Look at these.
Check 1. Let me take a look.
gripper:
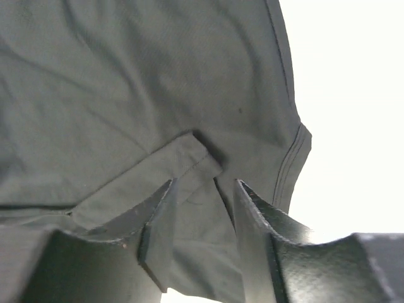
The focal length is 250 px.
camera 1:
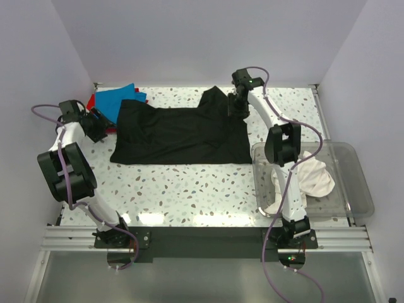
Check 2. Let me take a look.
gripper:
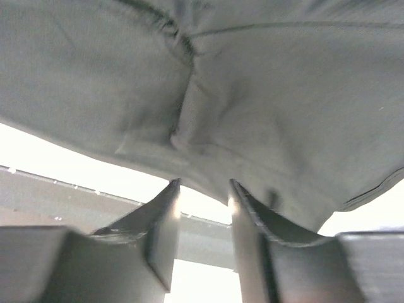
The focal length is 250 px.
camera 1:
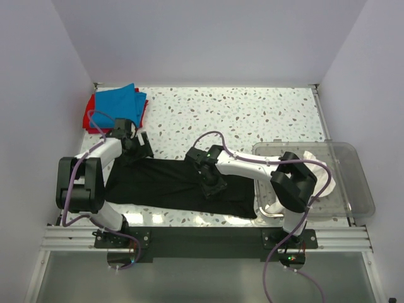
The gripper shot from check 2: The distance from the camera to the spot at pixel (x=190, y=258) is 34 cm.
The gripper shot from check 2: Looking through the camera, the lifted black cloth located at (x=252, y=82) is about 14 cm away.
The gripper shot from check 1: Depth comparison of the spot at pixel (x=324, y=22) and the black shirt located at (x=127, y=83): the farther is the black shirt located at (x=127, y=83).
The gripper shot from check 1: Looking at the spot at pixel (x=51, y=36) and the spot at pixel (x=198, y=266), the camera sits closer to the spot at pixel (x=51, y=36).
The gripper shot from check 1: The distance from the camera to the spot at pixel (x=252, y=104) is 17 cm.
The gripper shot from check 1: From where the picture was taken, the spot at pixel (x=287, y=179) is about 20 cm away.
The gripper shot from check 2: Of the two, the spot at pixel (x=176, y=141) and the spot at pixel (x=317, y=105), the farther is the spot at pixel (x=176, y=141).
